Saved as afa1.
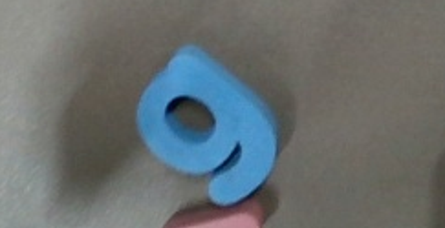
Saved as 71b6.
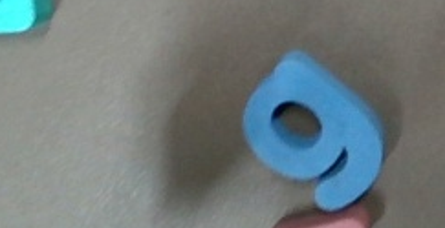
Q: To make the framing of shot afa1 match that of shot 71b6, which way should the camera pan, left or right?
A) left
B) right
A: A) left
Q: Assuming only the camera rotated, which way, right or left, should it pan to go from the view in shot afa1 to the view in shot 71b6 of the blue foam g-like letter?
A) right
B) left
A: B) left
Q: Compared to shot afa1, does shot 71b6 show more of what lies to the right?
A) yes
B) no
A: B) no
